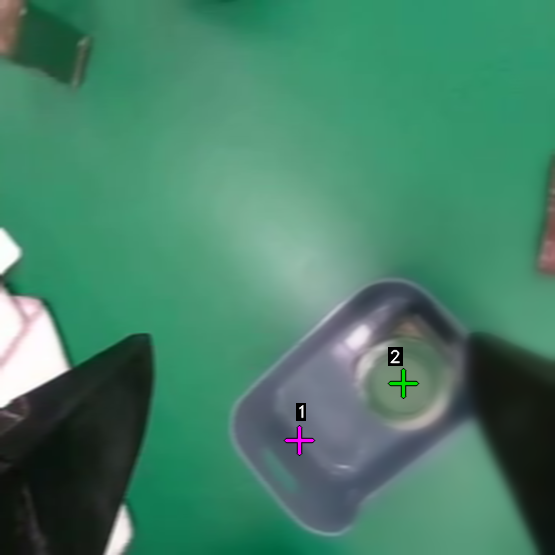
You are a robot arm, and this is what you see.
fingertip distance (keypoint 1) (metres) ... 0.27
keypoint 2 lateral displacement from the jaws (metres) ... 0.05 to the right
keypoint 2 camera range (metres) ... 0.24
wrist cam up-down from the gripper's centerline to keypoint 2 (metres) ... 0.08 down
